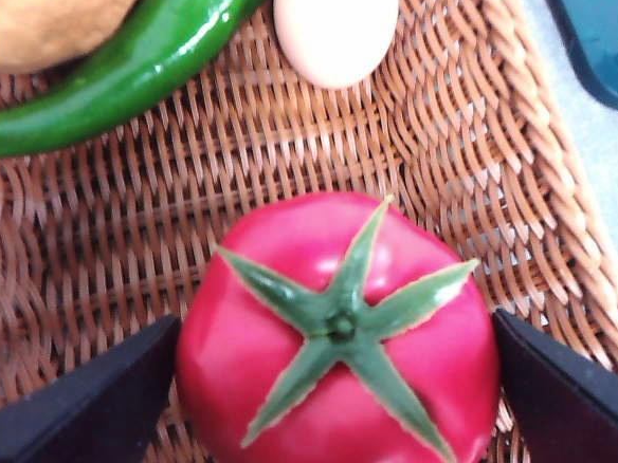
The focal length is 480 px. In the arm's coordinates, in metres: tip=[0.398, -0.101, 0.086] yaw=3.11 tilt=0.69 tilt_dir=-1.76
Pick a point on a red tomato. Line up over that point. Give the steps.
Red tomato: pixel (340, 348)
Spot straight below the gripper: (340, 325)
Error right in the picture ≈ -0.005 m
Error up in the picture ≈ -0.007 m
Picture right, in the arm's axes = (cos(yaw), sin(yaw)) = (cos(3.11), sin(3.11)) = (-1.000, 0.032)
Picture up, in the arm's axes = (-sin(yaw), cos(yaw)) = (-0.032, -1.000)
Move = error right · picture right + error up · picture up = -0.005 · (-1.000, 0.032) + (-0.007) · (-0.032, -1.000) = (0.005, 0.007) m
Goal = tip + move = (0.398, -0.101) + (0.005, 0.007) = (0.403, -0.094) m
Length of the move = √(0.005² + 0.007²) = 0.009 m
Lined up to begin with (within 0.02 m)? 0.009 < 0.02, so yes
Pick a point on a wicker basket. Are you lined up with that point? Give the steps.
Wicker basket: pixel (446, 146)
Spot straight below the gripper: (340, 325)
Error right in the picture ≈ 0.040 m
Error up in the picture ≈ 0.063 m
Picture right, in the arm's axes = (cos(yaw), sin(yaw)) = (cos(3.11), sin(3.11)) = (-1.000, 0.032)
Picture up, in the arm's axes = (-sin(yaw), cos(yaw)) = (-0.032, -1.000)
Move = error right · picture right + error up · picture up = 0.040 · (-1.000, 0.032) + 0.063 · (-0.032, -1.000) = (-0.042, -0.062) m
Goal = tip + move = (0.398, -0.101) + (-0.042, -0.062) = (0.356, -0.163) m
Length of the move = √((-0.042)² + (-0.062)²) = 0.075 m
Lined up (within 0.02 m)? 0.075 ≥ 0.02, so no
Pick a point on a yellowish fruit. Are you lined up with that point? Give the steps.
Yellowish fruit: pixel (59, 3)
Spot straight below the gripper: (340, 325)
Error right in the picture ≈ -0.078 m
Error up in the picture ≈ 0.083 m
Picture right, in the arm's axes = (cos(yaw), sin(yaw)) = (cos(3.11), sin(3.11)) = (-1.000, 0.032)
Picture up, in the arm's axes = (-sin(yaw), cos(yaw)) = (-0.032, -1.000)
Move = error right · picture right + error up · picture up = -0.078 · (-1.000, 0.032) + 0.083 · (-0.032, -1.000) = (0.075, -0.085) m
Goal = tip + move = (0.398, -0.101) + (0.075, -0.085) = (0.473, -0.186) m
Length of the move = √(0.075² + (-0.085)²) = 0.113 m
Lined up (within 0.02 m)? 0.113 ≥ 0.02, so no
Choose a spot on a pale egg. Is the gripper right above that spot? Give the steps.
Pale egg: pixel (334, 14)
Spot straight below the gripper: (340, 325)
Error right in the picture ≈ -0.001 m
Error up in the picture ≈ 0.101 m
Picture right, in the arm's axes = (cos(yaw), sin(yaw)) = (cos(3.11), sin(3.11)) = (-1.000, 0.032)
Picture up, in the arm's axes = (-sin(yaw), cos(yaw)) = (-0.032, -1.000)
Move = error right · picture right + error up · picture up = -0.001 · (-1.000, 0.032) + 0.101 · (-0.032, -1.000) = (-0.002, -0.101) m
Goal = tip + move = (0.398, -0.101) + (-0.002, -0.101) = (0.396, -0.202) m
Length of the move = √((-0.002)² + (-0.101)²) = 0.101 m
Lined up (within 0.02 m)? 0.101 ≥ 0.02, so no
